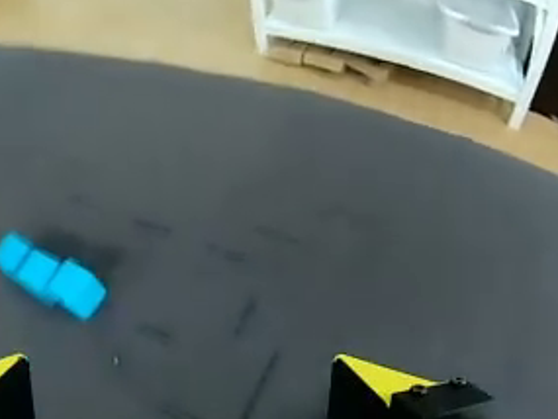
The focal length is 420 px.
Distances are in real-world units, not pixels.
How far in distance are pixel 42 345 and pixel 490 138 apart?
60.60 inches

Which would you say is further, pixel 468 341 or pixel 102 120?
pixel 102 120

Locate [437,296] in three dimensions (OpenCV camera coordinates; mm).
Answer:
(127, 66, 305)

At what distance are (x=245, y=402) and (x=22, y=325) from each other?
0.196 m

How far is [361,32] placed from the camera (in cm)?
148.7

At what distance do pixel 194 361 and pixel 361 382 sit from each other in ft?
0.692

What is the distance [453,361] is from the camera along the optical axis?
0.902 feet

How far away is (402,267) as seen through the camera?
1.052 ft

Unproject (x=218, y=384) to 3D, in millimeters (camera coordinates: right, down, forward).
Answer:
(-39, 122, 268)

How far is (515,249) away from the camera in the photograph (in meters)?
0.327

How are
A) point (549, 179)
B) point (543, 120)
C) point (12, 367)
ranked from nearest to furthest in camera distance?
point (12, 367) → point (549, 179) → point (543, 120)

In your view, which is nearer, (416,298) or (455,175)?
(416,298)

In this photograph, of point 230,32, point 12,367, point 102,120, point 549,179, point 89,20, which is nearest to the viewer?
point 12,367

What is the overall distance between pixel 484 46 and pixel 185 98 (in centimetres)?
130.0

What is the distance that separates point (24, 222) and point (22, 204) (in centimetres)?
2.4

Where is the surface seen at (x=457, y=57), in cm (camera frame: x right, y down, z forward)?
(69.0, -55.6, 138.1)

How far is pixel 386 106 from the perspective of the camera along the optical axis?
148.7cm

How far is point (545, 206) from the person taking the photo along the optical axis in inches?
13.86

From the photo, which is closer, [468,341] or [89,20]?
[468,341]

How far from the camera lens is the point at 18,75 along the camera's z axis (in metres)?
0.505

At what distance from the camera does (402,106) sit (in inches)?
58.49

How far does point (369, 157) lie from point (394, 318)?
157mm

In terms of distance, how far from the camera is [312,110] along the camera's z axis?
1.390 ft
